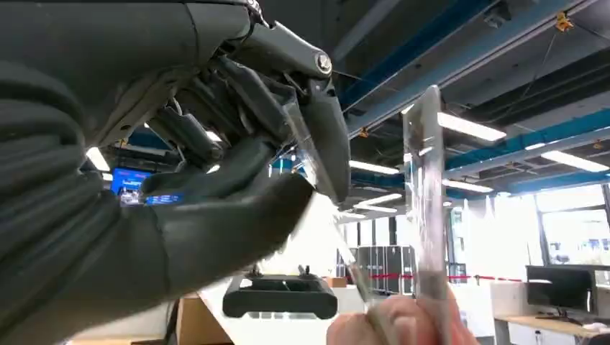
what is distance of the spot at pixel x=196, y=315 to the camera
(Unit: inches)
It's 29.2 inches away.
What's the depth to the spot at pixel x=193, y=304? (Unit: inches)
I'd estimate 29.3 inches.
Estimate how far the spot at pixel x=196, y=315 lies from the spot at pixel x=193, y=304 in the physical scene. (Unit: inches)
The distance is about 1.1 inches.
